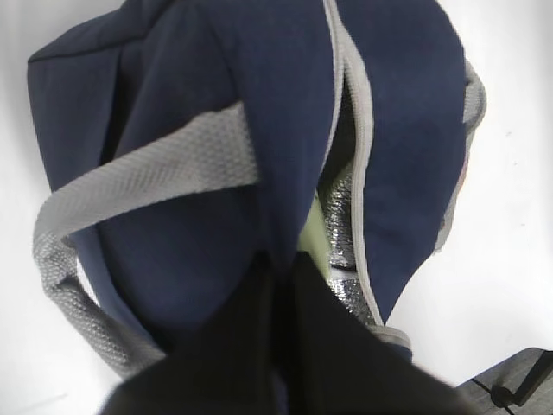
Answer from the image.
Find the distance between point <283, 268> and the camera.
It's about 10.5 cm away.
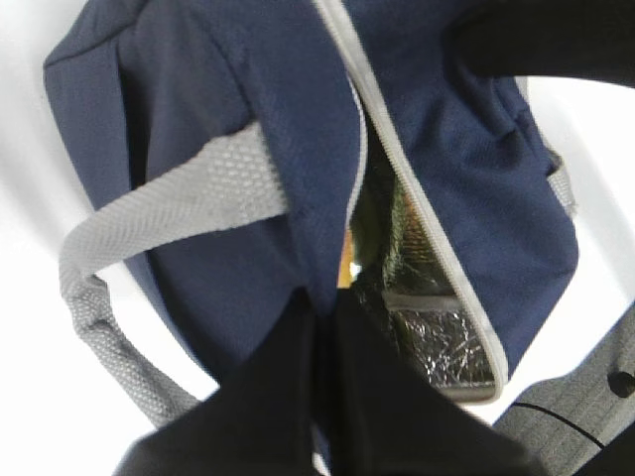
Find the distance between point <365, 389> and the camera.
It's about 7.4 cm away.
